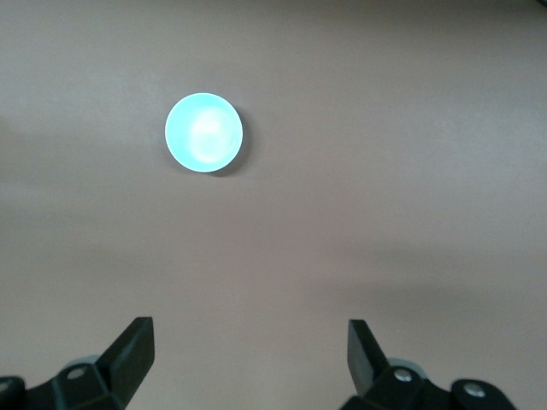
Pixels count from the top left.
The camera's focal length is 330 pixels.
To center the blue bowl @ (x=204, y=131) on the tool axis, the gripper moves 102 mm to the left and 137 mm up.
Along the gripper's pointing direction, the blue bowl lies ahead of the fingertips by 399 mm.
